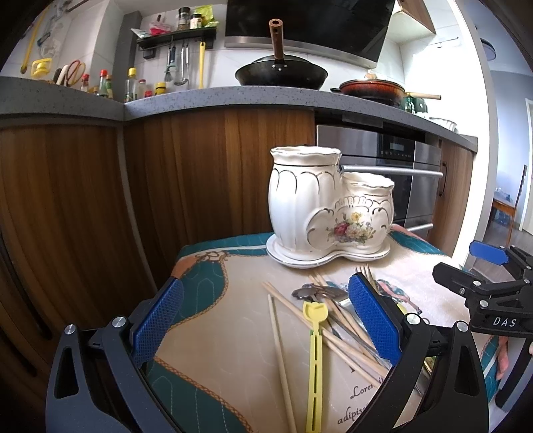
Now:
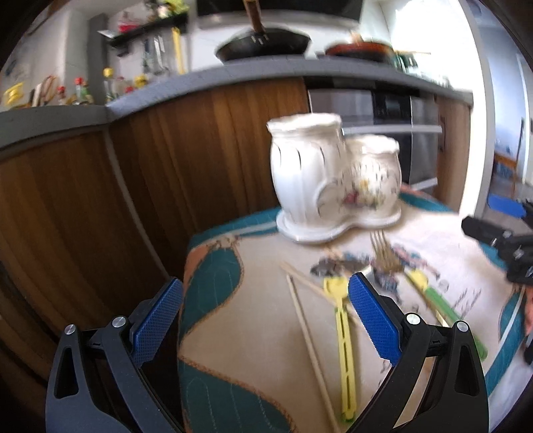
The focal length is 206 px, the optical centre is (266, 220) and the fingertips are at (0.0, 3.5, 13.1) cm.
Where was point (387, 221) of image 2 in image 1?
[375, 255]
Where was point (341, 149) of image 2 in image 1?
[336, 181]
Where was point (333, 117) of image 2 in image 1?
[334, 150]
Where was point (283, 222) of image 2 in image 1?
[273, 246]
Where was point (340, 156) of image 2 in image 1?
[335, 186]
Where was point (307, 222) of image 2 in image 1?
[295, 248]
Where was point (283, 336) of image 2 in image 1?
[256, 351]
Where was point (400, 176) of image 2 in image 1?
[392, 214]
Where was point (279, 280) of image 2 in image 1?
[261, 298]
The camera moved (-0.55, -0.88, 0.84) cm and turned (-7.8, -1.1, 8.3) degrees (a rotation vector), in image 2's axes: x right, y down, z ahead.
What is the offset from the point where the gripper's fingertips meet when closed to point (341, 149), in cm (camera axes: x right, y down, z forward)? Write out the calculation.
In image 1: (336, 181)
Lens distortion: small
With the camera's turn undone = (336, 181) rotated by (7.8, 1.1, -8.3) degrees = (335, 140)
Parallax in y = 140 - 149 = -9 px, too small to triangulate
Estimated depth ~ 19.9 cm
Right of the camera ~ 7.9 cm
Down from the camera ~ -7.5 cm
From the fingertips = (right, down, depth) - fingertips = (7.9, -7.5, 19.9) - (0.0, 3.5, 13.1) = (7.9, -11.0, 6.8) cm
Between the fingers? no
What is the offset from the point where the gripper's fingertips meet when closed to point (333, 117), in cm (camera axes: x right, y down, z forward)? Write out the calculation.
In image 1: (334, 150)
Lens distortion: too large to triangulate
Estimated depth ~ 20.2 cm
Right of the camera ~ 7.6 cm
Down from the camera ~ -11.5 cm
From the fingertips = (right, down, depth) - fingertips = (7.6, -11.5, 20.2) - (0.0, 3.5, 13.1) = (7.6, -15.0, 7.1) cm
Between the fingers? no
